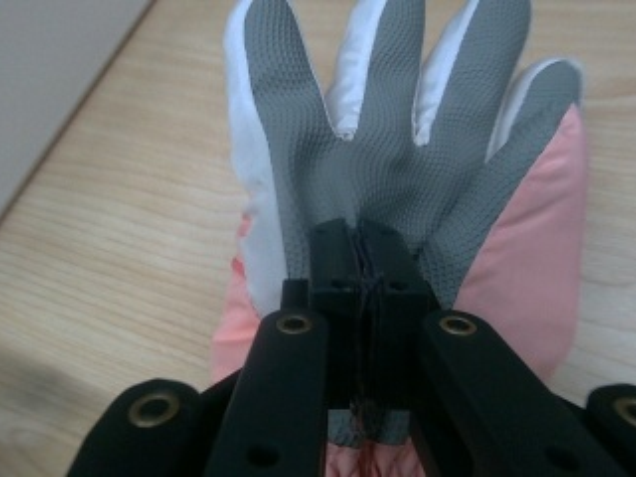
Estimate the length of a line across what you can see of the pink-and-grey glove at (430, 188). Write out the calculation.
Actual size ≈ 11.3 cm
Edges: (247, 188), (585, 188)
Size in the image = 585 - 247 = 338 px
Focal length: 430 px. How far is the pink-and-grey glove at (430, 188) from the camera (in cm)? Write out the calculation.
Distance from the camera = focal length × actual size / size in the image = 430 × 11.3 / 338 = 14.4 cm
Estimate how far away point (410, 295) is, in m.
0.077
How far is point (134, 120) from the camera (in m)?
0.241
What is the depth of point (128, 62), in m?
0.265
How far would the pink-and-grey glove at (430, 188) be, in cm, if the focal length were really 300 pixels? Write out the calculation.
Distance from the camera = focal length × actual size / size in the image = 300 × 11.3 / 338 = 10.0 cm
